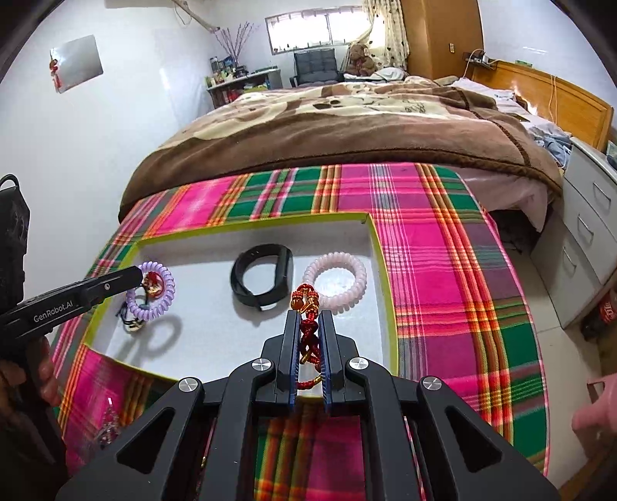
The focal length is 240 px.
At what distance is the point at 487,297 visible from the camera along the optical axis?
0.157 m

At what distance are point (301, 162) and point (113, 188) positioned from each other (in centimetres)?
140.7

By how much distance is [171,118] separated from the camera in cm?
157.0

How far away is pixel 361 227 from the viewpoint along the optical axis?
8.29 inches

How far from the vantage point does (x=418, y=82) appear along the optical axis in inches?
40.00

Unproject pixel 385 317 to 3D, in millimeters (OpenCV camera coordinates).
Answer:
(53, 39, 148)

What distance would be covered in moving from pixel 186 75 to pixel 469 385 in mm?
2750

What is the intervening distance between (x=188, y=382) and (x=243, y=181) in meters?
0.342

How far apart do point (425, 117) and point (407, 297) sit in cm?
80.6

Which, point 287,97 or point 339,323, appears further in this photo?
point 287,97

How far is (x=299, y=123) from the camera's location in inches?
27.65

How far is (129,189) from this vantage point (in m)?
0.699

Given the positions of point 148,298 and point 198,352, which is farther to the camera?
point 148,298

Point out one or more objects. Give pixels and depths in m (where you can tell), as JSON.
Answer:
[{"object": "black band", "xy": [262, 279]}, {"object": "purple spiral bracelet", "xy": [154, 293]}, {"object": "plaid cloth", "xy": [463, 308], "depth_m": 0.157}, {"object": "pale pink spiral bracelet", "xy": [336, 279]}, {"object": "silvery trinket", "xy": [108, 428]}]

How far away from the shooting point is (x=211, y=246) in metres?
0.241

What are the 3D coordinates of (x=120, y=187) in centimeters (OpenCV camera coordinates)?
(-128.2, -49.2, 120.3)

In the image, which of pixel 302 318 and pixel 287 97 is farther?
pixel 287 97

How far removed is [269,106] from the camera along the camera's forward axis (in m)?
0.889
